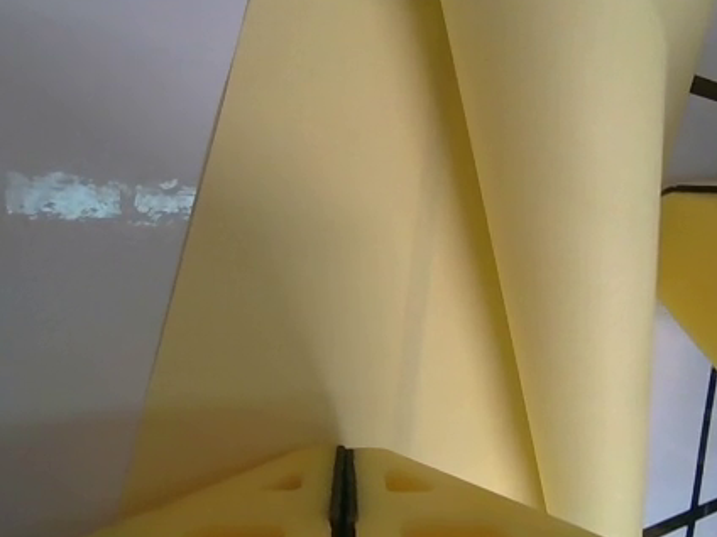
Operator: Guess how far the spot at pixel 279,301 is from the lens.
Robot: approximately 8.6 centimeters
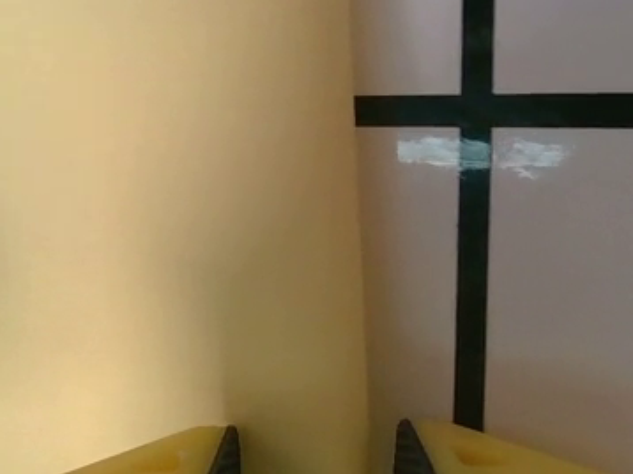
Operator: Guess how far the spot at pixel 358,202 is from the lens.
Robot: approximately 9.1 centimeters
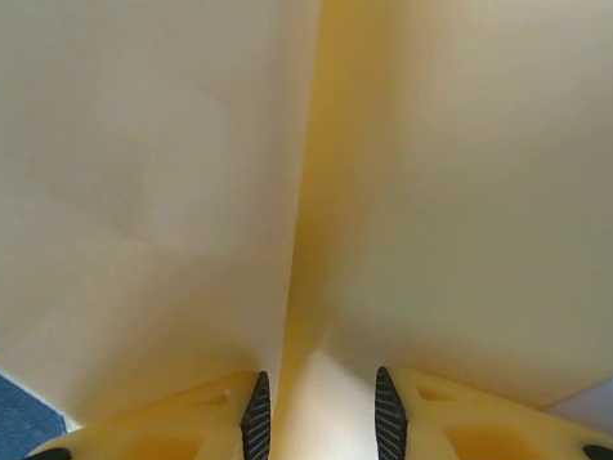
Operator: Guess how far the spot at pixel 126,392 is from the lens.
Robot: approximately 8.3 centimeters
